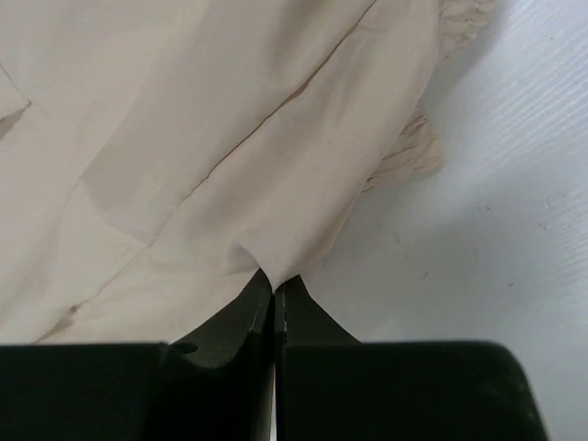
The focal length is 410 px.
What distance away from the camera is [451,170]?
19.8 centimetres

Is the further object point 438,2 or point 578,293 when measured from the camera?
point 578,293

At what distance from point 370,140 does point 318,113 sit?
2.9cm

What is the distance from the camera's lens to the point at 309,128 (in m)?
0.179

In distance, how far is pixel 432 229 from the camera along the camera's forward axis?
0.210 metres

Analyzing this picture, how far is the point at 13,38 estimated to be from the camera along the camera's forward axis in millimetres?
310

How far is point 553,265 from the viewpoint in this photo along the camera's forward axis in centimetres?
19.0

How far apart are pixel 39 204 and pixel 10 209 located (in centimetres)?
4.9

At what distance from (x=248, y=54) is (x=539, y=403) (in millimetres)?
229

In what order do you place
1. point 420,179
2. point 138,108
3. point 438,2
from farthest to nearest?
1. point 138,108
2. point 420,179
3. point 438,2

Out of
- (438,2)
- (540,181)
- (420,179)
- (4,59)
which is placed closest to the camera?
(438,2)

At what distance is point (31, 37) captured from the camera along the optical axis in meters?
0.300

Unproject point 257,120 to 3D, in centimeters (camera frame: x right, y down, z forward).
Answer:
(-1.8, -4.8, 19.5)

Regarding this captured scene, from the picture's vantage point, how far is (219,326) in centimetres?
8.7

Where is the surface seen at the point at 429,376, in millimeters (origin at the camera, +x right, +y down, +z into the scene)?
(10, 12, 32)

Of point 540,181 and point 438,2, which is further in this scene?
point 540,181

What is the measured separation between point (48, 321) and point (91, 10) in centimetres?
25.8

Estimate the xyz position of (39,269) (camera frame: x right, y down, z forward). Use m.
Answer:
(-0.225, 0.044, 0.360)

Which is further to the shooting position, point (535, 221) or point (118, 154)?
point (118, 154)

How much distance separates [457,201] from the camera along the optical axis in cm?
20.1

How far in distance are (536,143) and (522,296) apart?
0.075m

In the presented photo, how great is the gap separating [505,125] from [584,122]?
1.17 inches

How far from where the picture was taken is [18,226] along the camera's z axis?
0.373m
